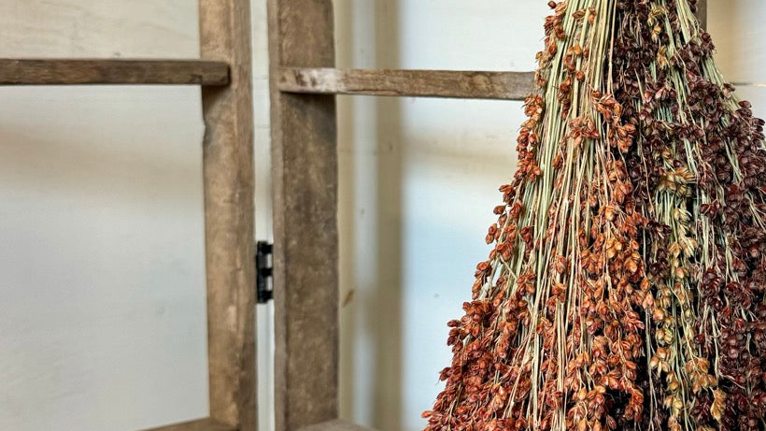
depth to the ladder rung @ (406, 82): 88.4 cm
range the ladder rung @ (406, 82) to the bundle of straw @ (650, 321): 24.8 cm
